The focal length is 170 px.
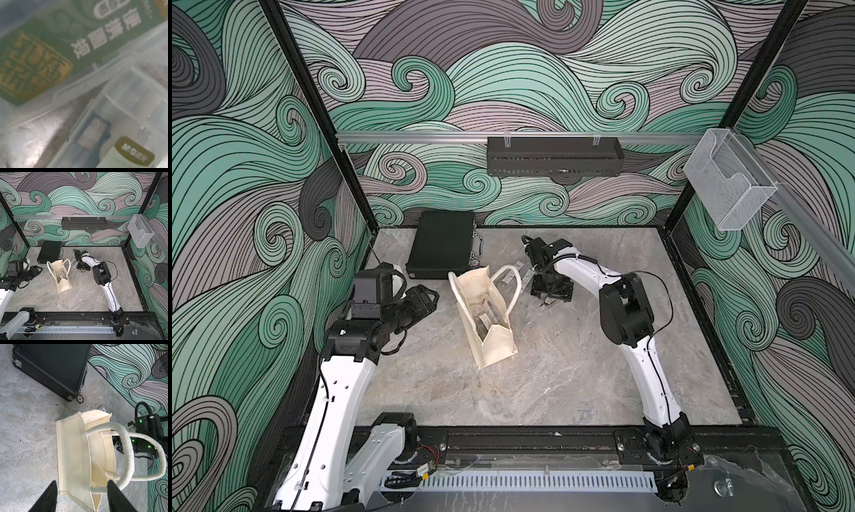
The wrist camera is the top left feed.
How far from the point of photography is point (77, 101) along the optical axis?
3.22 inches

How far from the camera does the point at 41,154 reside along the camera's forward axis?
0.09 meters

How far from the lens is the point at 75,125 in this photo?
84 millimetres

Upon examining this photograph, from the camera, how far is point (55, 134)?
0.280 ft

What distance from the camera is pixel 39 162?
8.9 centimetres

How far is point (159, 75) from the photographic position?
8.5 centimetres
